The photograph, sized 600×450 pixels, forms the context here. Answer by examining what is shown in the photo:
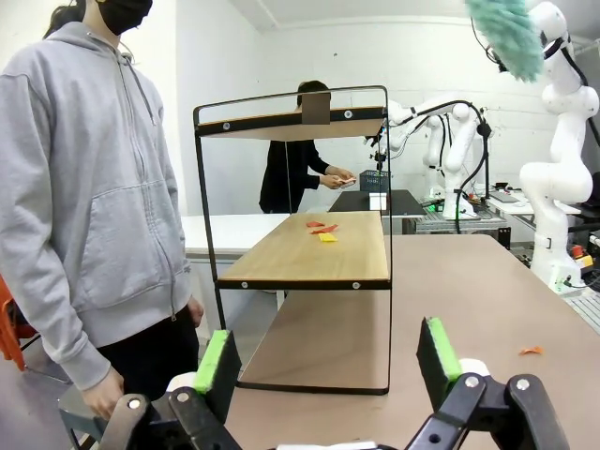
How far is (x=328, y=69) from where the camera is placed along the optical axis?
11.442 feet

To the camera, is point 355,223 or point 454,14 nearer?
point 355,223

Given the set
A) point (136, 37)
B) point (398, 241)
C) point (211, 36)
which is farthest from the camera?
point (211, 36)

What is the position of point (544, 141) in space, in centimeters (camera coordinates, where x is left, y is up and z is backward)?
(-289.0, 105.7, -320.0)

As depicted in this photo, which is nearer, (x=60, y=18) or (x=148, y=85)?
(x=60, y=18)

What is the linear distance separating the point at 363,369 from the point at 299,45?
3803 mm

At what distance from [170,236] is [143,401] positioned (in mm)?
579

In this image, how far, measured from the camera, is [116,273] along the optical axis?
1.647 ft

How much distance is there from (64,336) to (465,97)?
3.996 metres

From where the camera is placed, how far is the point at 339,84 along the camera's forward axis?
11.506ft

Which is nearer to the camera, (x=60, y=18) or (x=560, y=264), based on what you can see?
(x=60, y=18)

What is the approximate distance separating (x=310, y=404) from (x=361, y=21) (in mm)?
3950

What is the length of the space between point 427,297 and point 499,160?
11.464ft

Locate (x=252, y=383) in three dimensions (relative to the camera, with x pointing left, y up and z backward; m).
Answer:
(0.063, -0.205, -0.421)

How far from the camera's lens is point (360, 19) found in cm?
329.2

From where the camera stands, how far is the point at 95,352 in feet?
1.381

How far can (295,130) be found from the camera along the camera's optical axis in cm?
37.8

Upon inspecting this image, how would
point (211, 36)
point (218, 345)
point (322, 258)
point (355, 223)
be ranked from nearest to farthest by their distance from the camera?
1. point (218, 345)
2. point (322, 258)
3. point (355, 223)
4. point (211, 36)

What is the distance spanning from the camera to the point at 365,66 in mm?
3420

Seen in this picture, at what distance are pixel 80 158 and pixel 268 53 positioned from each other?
3.650 metres

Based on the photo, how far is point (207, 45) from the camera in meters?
2.273

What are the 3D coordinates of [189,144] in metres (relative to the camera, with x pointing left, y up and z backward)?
(0.704, 0.547, -2.058)

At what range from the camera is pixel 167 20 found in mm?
1723
